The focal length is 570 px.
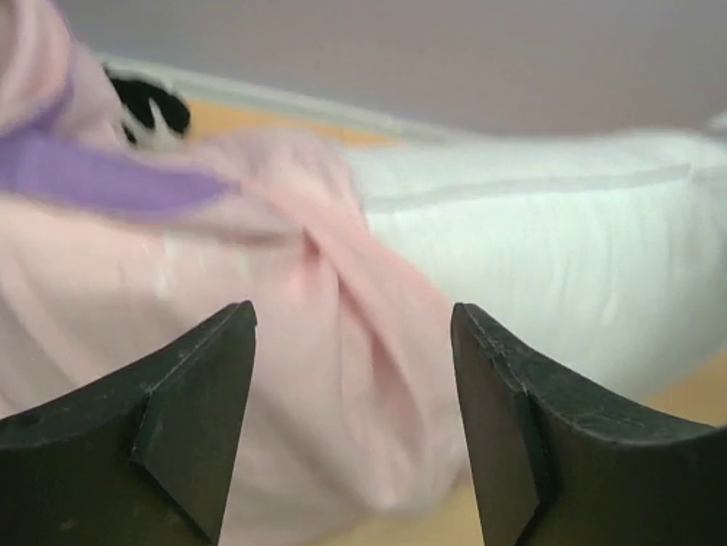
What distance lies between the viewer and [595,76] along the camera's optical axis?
66.0cm

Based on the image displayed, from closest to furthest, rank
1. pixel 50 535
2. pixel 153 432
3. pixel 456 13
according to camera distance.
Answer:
pixel 50 535
pixel 153 432
pixel 456 13

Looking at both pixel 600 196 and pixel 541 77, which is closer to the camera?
pixel 600 196

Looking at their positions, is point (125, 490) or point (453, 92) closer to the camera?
point (125, 490)

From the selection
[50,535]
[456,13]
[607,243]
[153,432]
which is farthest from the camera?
[456,13]

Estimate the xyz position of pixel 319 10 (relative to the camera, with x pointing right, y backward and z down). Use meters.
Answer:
(-0.044, -0.565, -0.266)

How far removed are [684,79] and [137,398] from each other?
0.762 m

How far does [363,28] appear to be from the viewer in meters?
0.589

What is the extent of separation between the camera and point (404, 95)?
0.683 metres

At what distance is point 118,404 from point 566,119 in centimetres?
74.9

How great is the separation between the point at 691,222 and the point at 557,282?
0.343ft

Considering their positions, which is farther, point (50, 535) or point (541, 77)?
point (541, 77)

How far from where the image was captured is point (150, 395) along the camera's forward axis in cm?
8.7

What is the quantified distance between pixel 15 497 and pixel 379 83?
65.9 cm

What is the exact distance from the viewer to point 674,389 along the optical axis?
63.4 centimetres

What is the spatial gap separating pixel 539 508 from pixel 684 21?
2.208 ft

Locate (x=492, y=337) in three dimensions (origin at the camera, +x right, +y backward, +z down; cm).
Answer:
(2.6, -11.4, 1.3)

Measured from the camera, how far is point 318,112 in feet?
2.082

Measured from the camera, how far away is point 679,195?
0.340 m

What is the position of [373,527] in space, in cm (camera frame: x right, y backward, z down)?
(0.9, -46.8, 20.7)

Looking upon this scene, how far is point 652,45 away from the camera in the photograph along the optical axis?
617 millimetres

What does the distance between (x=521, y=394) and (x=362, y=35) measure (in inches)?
22.81

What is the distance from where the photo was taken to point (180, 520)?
97 millimetres
